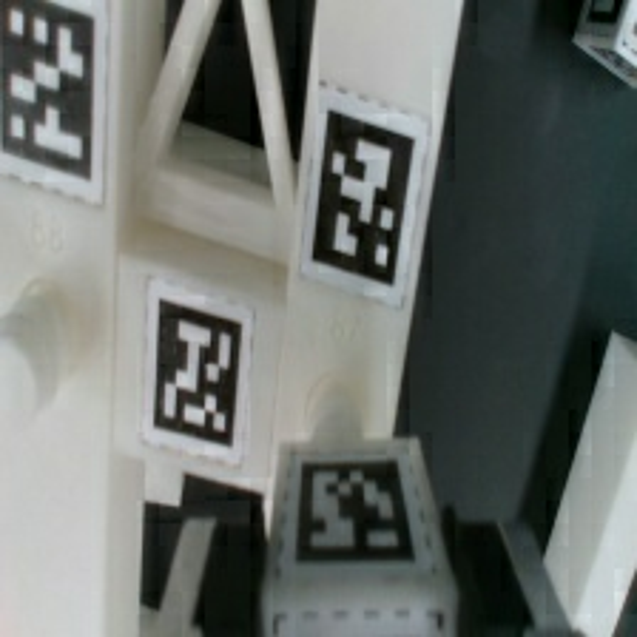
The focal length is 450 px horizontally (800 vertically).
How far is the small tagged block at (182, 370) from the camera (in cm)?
11.9
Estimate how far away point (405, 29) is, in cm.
10.0
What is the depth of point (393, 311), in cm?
11.2
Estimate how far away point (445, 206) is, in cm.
20.5
